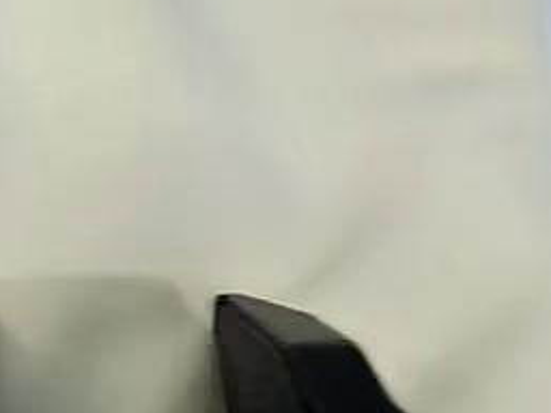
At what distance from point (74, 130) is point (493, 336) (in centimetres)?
8.1

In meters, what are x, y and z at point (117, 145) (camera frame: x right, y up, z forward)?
(-0.027, 0.011, 0.112)

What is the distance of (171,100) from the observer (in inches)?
4.78

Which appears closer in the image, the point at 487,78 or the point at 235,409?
the point at 235,409

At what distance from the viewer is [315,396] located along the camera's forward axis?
0.216ft

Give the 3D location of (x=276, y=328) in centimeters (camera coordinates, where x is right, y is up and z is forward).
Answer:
(0.0, -1.4, 7.8)

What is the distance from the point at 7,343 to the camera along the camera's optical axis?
0.088 metres

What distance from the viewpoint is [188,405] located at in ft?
0.309

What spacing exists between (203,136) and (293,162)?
0.018 m

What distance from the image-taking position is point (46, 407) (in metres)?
0.085

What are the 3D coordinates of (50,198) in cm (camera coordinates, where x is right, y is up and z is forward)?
(-3.6, 0.2, 10.2)

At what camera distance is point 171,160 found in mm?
115

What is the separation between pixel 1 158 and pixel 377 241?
67 millimetres

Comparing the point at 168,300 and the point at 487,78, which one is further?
the point at 487,78

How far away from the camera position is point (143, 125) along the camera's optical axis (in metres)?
0.116

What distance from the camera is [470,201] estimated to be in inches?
5.36

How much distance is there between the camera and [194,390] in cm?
9.6

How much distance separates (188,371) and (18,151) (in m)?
0.046

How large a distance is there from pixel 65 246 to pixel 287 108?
54 millimetres
